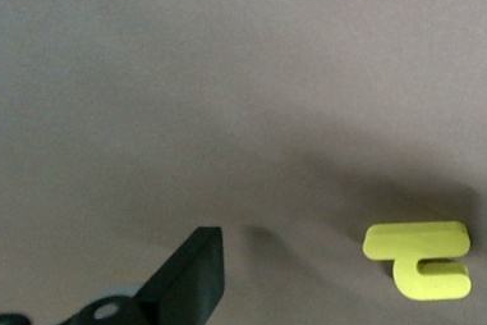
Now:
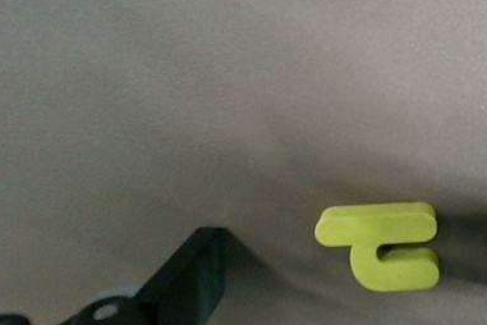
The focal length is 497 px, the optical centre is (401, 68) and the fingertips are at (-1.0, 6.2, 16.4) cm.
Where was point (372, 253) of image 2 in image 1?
[412, 267]
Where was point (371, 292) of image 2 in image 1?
[407, 299]
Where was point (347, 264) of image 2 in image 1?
[387, 274]
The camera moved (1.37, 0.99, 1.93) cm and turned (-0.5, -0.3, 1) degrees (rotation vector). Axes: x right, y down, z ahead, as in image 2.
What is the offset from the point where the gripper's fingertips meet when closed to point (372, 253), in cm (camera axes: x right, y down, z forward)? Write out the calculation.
In image 1: (412, 267)
Lens distortion: small
With the camera's turn undone = (412, 267) rotated by (0.5, 0.3, -1) degrees = (418, 262)
Parallax in x = 418 - 372 = 46 px
Pixels from centre = 418 - 401 = 17 px
Depth = (focal length × move right - pixels from centre × move ahead) / parallax = (497 × 1.37 - 17 × 1.93) / 46 = (680.89 - 32.81) / 46 = 648.08 / 46 = 14.1 cm
Right of the camera = (x - centre x) × depth / focal length = (372 - 401) × 14.1 / 497 = -0.8 cm
Down from the camera = (y - centre y) × depth / focal length = (253 - 68) × 14.1 / 497 = 5.2 cm
From the fingertips = (right, down, depth) - fingertips = (-0.8, 5.2, 14.1) - (-1.0, 6.2, 16.4) = (0.2, -1.0, -2.3) cm
Between the fingers? maybe
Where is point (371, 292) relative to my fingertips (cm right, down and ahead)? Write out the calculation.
In image 1: (407, 299)
Lens distortion: small
With the camera's turn undone = (407, 299) rotated by (0.5, 0.3, -1) degrees = (414, 294)
Parallax in x = 414 - 371 = 43 px
Pixels from centre = 414 - 401 = 13 px
Depth = (focal length × move right - pixels from centre × move ahead) / parallax = (497 × 1.37 - 13 × 1.93) / 43 = (680.89 - 25.09) / 43 = 655.8 / 43 = 15.3 cm
Right of the camera = (x - centre x) × depth / focal length = (371 - 401) × 15.3 / 497 = -0.9 cm
Down from the camera = (y - centre y) × depth / focal length = (292 - 68) × 15.3 / 497 = 6.9 cm
From the fingertips = (right, down, depth) - fingertips = (-0.9, 6.9, 15.3) - (-1.0, 6.2, 16.4) = (0.1, 0.7, -1.1) cm
Between the fingers? yes
